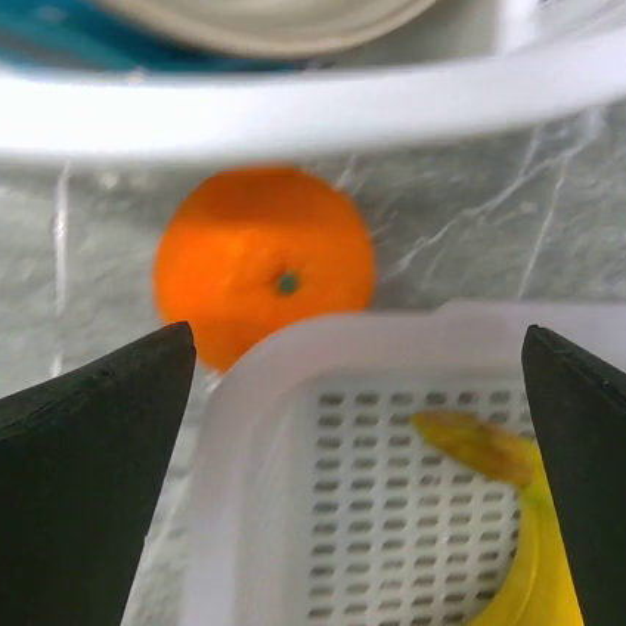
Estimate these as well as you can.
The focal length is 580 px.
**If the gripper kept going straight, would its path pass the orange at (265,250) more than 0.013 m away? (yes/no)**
yes

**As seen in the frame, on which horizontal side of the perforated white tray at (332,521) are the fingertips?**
right

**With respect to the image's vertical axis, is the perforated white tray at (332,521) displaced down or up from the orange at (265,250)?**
down

